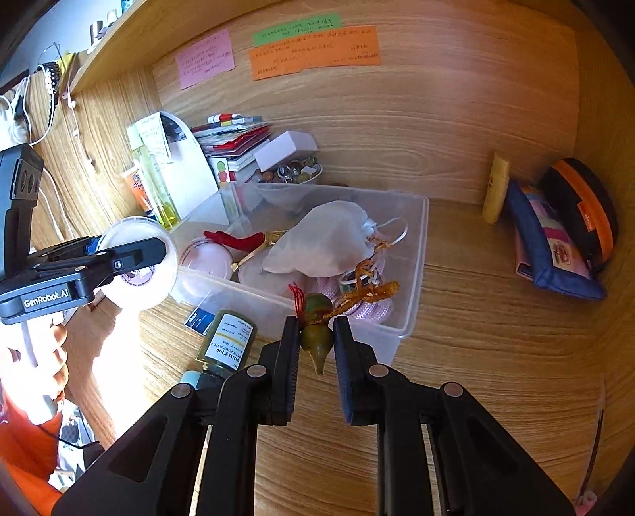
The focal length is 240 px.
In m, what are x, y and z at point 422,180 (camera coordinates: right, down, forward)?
(0.169, -0.130, 0.341)

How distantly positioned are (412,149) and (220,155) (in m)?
0.284

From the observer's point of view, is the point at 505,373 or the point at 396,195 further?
the point at 396,195

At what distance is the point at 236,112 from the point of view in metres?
0.369

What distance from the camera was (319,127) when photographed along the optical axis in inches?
13.64

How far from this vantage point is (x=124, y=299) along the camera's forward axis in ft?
0.447

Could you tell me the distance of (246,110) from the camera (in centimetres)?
36.2

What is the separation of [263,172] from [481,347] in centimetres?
36.1

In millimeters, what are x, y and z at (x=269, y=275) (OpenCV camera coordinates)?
(-42, 11, 231)

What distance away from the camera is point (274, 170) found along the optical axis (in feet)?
1.154

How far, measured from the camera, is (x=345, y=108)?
1.020ft

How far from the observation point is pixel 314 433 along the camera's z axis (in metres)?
0.150

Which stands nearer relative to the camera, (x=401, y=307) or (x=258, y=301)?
(x=258, y=301)

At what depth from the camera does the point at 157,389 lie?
0.183 m

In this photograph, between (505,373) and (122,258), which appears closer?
(122,258)

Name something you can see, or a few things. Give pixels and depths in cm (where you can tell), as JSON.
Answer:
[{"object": "small green gourd charm", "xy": [316, 335], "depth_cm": 10.7}, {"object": "orange braided tassel", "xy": [369, 292]}, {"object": "white face mask", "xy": [326, 242], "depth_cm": 18.5}, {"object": "red thread", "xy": [296, 296]}]

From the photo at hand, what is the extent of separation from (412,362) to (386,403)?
13.9cm

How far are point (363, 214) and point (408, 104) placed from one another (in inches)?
8.36
